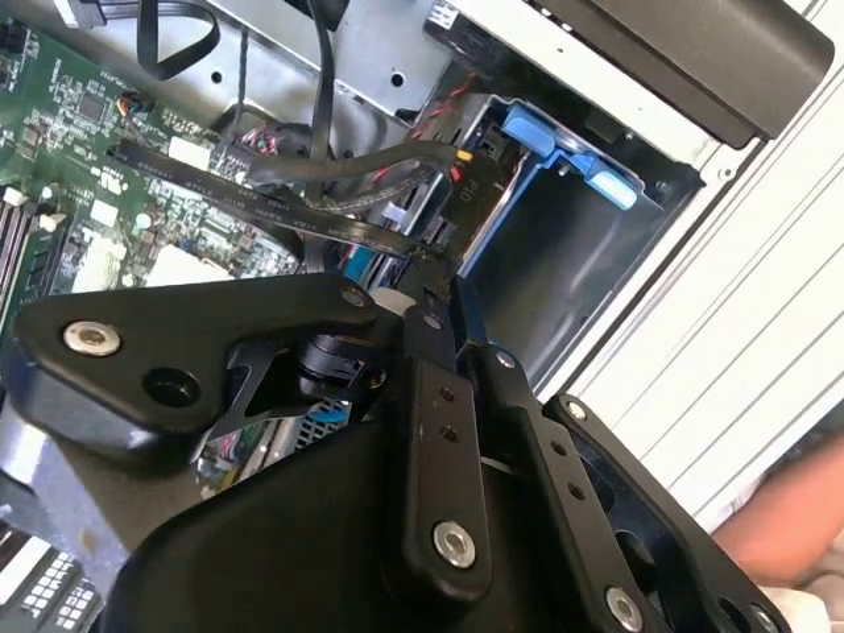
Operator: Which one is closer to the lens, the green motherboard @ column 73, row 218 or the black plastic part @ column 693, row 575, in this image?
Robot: The black plastic part
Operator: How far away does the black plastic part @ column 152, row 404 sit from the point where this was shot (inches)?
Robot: 2.5 in
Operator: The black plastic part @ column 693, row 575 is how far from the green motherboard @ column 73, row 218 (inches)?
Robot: 13.5 in
